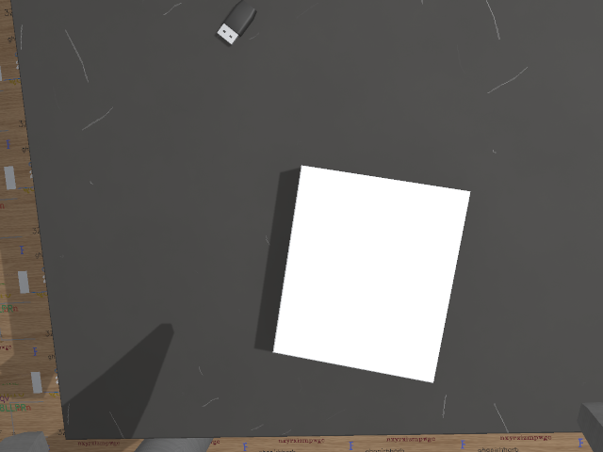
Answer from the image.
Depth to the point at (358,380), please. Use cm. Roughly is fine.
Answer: 40
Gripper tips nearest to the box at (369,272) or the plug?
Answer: box
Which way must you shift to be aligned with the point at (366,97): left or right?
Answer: right
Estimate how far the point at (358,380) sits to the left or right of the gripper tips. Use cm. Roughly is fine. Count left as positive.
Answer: -5
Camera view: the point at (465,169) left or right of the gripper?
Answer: right
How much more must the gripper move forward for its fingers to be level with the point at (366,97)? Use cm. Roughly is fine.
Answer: 30
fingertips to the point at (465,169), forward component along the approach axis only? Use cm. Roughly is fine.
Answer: 28
